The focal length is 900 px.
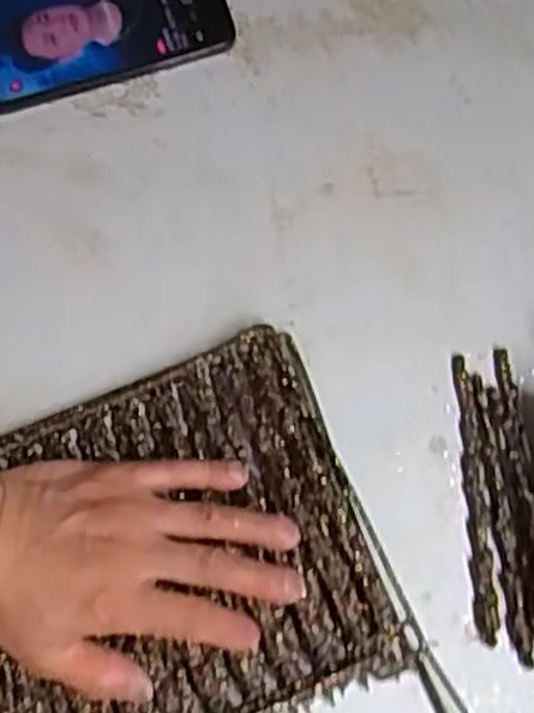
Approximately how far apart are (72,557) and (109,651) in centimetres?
5.2

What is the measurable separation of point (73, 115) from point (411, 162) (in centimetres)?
20.9

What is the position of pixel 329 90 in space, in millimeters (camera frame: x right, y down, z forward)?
(39, -167, 557)

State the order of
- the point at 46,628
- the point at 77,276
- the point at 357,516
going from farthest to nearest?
the point at 77,276, the point at 357,516, the point at 46,628

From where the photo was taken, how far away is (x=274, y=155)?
546mm

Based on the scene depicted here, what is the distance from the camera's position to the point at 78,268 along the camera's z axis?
536 mm

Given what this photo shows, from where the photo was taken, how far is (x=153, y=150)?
0.549 metres

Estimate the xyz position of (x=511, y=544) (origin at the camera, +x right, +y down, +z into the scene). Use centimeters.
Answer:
(13.3, 10.2, 49.7)

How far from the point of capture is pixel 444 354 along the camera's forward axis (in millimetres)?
519

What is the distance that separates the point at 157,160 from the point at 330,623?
11.23 inches

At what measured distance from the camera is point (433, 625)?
0.496 metres

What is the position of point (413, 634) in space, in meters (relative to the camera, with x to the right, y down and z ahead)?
(0.076, 0.142, 0.475)

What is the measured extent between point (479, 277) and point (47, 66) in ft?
0.948

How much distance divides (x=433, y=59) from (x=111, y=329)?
26.4cm

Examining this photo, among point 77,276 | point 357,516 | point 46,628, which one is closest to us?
point 46,628

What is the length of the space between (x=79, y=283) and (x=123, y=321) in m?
0.035

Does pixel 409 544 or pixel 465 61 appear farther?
pixel 465 61

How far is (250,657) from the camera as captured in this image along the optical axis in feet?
1.543

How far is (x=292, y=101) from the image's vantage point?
0.554m

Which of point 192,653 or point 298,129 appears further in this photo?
point 298,129

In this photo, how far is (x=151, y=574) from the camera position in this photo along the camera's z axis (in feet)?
1.467

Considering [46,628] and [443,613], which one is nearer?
[46,628]

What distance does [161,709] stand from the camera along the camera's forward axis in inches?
18.20
